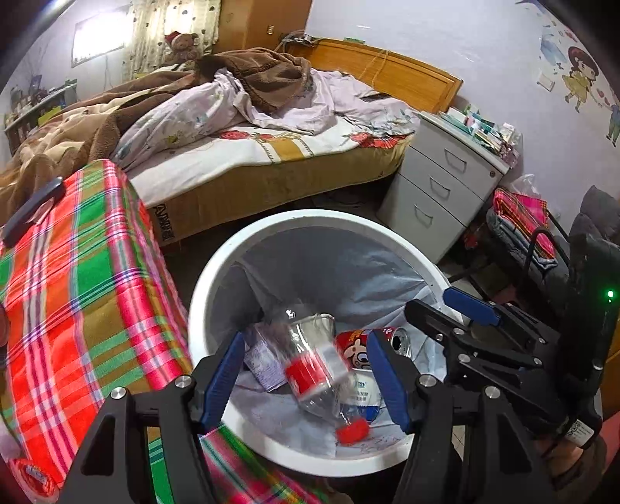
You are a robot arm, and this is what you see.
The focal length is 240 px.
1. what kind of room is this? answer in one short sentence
it's a bedroom with an unmade bed.
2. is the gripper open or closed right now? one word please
open
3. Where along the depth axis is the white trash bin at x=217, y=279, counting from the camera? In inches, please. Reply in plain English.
About 6.9 in from the camera.
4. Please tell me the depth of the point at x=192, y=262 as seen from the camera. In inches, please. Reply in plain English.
Maybe 23.8 in.
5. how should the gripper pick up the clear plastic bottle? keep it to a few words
grip it gently around the middle
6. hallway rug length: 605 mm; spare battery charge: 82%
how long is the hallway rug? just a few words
605 mm
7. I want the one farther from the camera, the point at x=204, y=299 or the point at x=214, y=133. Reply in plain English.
The point at x=214, y=133 is deeper.
